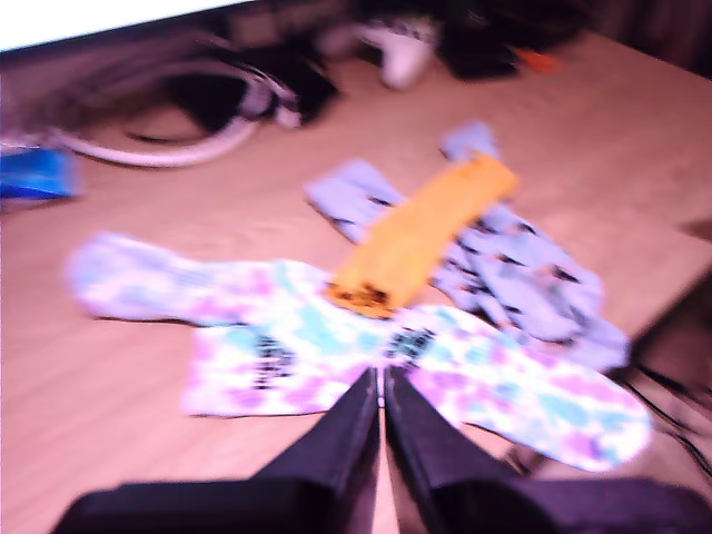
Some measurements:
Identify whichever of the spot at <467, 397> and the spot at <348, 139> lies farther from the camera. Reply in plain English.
Between the spot at <348, 139> and the spot at <467, 397>, the one that lies farther from the camera is the spot at <348, 139>.

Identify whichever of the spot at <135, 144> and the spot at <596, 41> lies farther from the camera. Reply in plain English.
Between the spot at <596, 41> and the spot at <135, 144>, the one that lies farther from the camera is the spot at <596, 41>.

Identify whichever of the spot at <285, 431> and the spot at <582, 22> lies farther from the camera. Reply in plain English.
Between the spot at <582, 22> and the spot at <285, 431>, the one that lies farther from the camera is the spot at <582, 22>.

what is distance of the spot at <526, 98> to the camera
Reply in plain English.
The spot at <526, 98> is at a depth of 64.1 cm.

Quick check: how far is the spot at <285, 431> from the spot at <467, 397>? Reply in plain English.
In the real scene, the spot at <285, 431> and the spot at <467, 397> are separated by 12.1 cm, point to point.

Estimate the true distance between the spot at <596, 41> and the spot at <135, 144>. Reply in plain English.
Going straight from the spot at <596, 41> to the spot at <135, 144> covers 67.4 cm.

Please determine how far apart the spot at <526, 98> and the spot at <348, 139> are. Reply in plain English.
Measured point to point, the spot at <526, 98> and the spot at <348, 139> are 24.6 cm apart.

